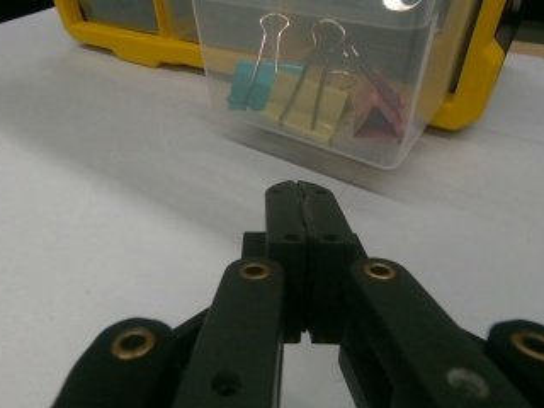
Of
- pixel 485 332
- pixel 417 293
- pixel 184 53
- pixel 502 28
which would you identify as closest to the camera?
pixel 417 293

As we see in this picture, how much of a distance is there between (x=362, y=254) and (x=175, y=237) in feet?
0.37

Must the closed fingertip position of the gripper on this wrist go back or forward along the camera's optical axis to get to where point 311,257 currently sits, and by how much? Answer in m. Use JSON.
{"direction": "back", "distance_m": 0.030}

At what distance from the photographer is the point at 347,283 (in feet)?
0.24

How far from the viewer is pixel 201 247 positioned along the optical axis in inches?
6.80

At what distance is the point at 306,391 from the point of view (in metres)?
0.12

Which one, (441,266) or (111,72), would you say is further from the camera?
(111,72)

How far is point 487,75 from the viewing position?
0.20m

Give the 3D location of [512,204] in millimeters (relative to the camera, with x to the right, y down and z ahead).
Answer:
(120, 0, 185)

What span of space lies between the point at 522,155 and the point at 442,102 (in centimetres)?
5.6

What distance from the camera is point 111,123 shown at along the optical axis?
26.3 centimetres

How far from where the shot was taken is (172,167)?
22.1 centimetres

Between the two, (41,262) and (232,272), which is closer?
(232,272)

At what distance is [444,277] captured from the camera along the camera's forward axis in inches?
6.09

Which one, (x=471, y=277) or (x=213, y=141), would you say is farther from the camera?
(x=213, y=141)

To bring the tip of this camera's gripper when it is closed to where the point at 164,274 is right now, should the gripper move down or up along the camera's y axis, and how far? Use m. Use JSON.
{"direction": "down", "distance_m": 0.023}

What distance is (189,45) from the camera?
303mm

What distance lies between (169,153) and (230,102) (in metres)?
0.05

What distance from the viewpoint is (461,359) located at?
0.170 ft

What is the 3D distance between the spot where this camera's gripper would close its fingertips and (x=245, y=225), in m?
0.07

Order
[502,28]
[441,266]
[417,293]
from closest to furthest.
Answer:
1. [417,293]
2. [441,266]
3. [502,28]

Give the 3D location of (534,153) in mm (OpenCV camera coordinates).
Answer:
(152, -29, 216)

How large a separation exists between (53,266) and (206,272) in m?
0.07

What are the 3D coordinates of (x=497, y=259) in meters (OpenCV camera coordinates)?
(0.098, 0.024, 0.161)

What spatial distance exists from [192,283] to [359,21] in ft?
0.40

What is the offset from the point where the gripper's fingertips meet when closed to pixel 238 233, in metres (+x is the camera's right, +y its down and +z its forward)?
(-0.023, 0.006, 0.066)

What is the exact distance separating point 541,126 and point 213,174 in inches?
8.29
